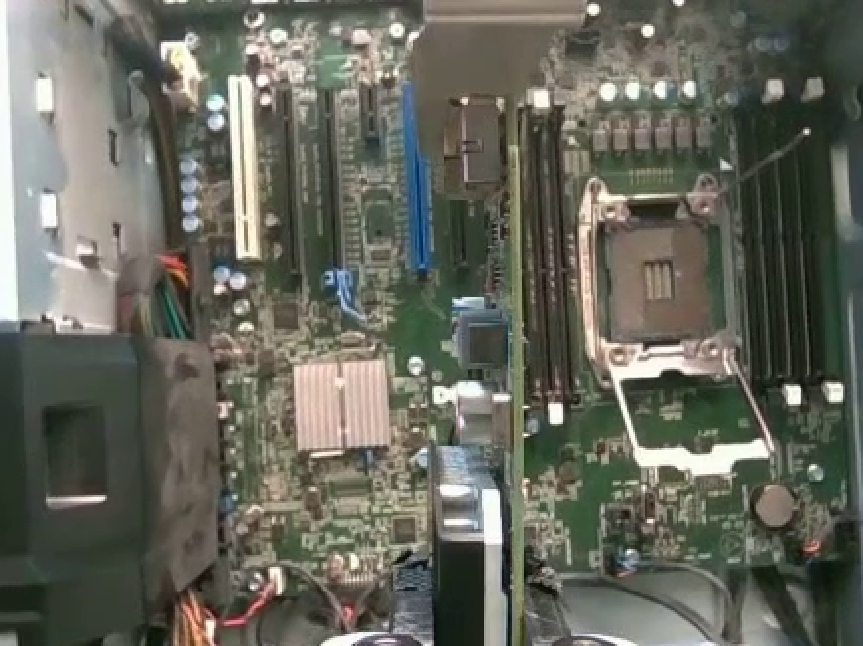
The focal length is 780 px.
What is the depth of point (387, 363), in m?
0.38
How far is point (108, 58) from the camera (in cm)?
31.7
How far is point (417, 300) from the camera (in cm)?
38.1
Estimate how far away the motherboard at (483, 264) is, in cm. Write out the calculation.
True size ≈ 30.3 cm
Endpoints: (212, 288), (829, 235)
Size in the image = √((829 - 212)² + (288 - 235)²) = 619 px
Distance from the camera = focal length × true size / size in the image = 780 × 30.3 / 619 = 38.2 cm
